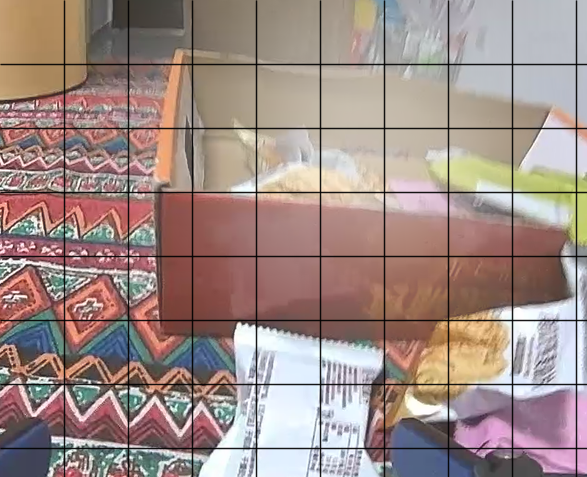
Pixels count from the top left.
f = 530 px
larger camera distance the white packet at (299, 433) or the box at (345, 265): the box
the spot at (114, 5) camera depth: 413.4 cm
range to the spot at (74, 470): 15.3 cm
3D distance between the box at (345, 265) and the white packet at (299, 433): 6.8 cm
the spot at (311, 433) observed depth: 16.7 cm
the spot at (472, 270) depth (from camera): 21.6 cm
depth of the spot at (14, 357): 18.8 cm
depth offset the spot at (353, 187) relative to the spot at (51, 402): 6.5 cm
